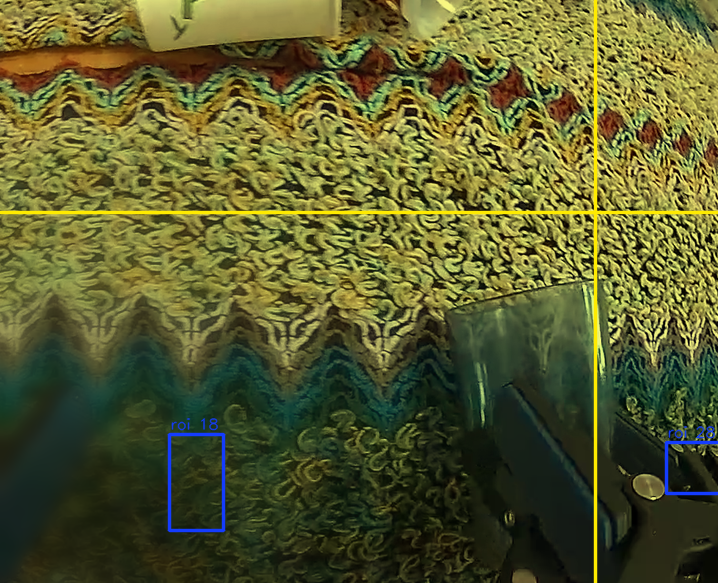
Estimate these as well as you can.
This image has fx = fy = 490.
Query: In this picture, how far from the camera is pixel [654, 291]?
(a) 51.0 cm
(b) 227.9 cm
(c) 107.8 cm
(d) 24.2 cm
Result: (d) 24.2 cm
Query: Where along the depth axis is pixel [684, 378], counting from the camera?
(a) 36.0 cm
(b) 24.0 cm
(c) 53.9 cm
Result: (b) 24.0 cm
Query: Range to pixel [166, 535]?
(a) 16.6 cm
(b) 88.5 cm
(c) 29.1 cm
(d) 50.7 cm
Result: (a) 16.6 cm
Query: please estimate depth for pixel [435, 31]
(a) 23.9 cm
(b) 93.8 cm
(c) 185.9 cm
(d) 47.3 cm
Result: (a) 23.9 cm
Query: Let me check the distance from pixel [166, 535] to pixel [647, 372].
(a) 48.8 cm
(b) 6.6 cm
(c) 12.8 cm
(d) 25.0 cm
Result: (d) 25.0 cm
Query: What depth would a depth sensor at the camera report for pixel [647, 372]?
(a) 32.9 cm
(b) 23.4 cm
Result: (b) 23.4 cm
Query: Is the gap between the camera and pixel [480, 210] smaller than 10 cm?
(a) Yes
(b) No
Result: (b) No
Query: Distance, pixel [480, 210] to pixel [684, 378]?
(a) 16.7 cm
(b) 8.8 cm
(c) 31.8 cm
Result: (a) 16.7 cm
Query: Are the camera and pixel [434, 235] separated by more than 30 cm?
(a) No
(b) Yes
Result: (a) No
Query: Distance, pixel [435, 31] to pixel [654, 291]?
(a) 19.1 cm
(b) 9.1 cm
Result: (a) 19.1 cm
